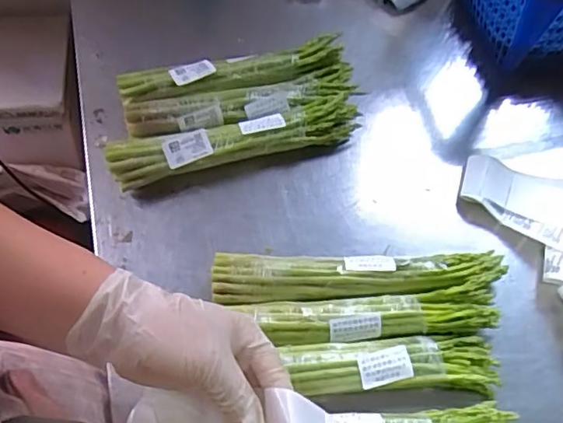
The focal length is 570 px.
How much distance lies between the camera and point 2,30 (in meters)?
1.055

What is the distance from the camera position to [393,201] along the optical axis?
63.3 centimetres

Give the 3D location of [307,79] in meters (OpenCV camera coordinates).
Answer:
(0.030, -0.154, 0.665)

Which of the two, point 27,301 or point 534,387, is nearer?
point 27,301

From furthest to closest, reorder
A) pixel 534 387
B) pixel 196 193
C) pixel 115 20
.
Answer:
1. pixel 115 20
2. pixel 196 193
3. pixel 534 387

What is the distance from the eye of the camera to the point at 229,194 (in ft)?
2.051

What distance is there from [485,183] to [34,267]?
0.475 metres

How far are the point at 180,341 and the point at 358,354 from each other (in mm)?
232

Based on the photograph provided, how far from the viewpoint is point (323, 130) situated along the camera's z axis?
641 millimetres

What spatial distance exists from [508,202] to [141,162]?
398mm

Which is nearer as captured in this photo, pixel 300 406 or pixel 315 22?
pixel 300 406

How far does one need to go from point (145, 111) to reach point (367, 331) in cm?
33.3

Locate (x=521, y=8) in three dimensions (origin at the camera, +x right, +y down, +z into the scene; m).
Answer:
(0.265, -0.225, 0.629)

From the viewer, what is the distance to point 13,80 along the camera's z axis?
985 millimetres

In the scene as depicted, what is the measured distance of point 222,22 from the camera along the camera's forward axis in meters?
0.840

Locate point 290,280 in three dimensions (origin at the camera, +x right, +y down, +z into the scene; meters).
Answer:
(0.009, 0.066, 0.545)

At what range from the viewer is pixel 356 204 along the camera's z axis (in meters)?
0.634

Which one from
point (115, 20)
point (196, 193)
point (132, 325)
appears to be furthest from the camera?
point (115, 20)

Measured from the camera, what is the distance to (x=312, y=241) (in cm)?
61.0

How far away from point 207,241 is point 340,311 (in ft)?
0.522

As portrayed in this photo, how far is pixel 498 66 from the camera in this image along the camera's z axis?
2.311 ft

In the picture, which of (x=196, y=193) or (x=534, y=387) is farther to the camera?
(x=196, y=193)

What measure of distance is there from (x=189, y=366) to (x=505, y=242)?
0.411m
